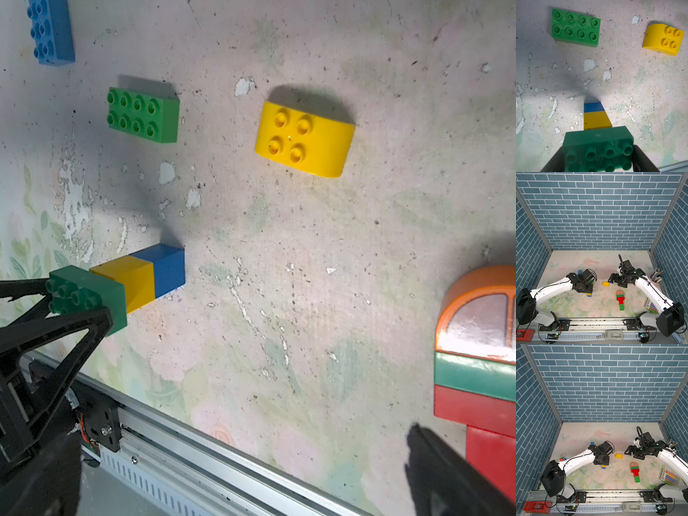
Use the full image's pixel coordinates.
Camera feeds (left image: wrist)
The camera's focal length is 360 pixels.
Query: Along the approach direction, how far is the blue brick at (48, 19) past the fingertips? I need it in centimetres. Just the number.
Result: 32.6
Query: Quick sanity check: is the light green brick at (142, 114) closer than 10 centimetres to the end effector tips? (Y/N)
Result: N
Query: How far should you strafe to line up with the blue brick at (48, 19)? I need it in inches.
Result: left by 7.0
